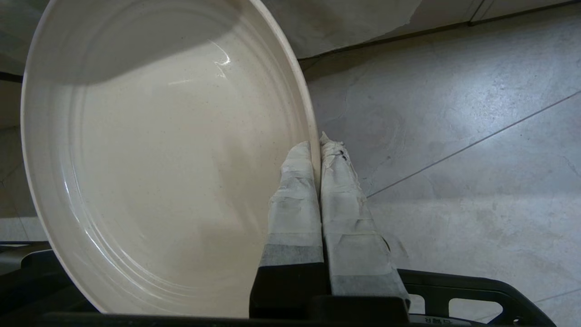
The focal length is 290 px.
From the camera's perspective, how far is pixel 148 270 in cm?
18.5

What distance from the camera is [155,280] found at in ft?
0.60

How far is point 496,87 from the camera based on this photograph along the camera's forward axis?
0.56 metres

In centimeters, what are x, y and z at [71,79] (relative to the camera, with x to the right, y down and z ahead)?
(-13.5, -5.2, 17.7)

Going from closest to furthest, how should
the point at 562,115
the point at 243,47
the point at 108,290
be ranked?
the point at 243,47 < the point at 108,290 < the point at 562,115

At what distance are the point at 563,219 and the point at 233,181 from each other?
66.8 centimetres

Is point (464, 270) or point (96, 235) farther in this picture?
point (464, 270)

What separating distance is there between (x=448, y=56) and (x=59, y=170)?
2.139ft

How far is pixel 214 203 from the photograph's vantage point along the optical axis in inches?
7.00

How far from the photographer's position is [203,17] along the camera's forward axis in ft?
0.51

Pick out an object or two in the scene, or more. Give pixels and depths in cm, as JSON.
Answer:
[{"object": "plate", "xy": [158, 155], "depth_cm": 18.3}]

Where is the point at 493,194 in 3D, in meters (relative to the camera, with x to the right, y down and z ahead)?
(0.400, 0.058, 0.581)

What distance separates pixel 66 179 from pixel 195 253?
0.10m

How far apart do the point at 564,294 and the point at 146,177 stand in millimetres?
752

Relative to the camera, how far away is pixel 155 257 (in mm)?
186

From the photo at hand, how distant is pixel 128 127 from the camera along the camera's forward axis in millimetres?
185

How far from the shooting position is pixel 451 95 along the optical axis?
59.2 centimetres

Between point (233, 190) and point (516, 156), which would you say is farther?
point (516, 156)
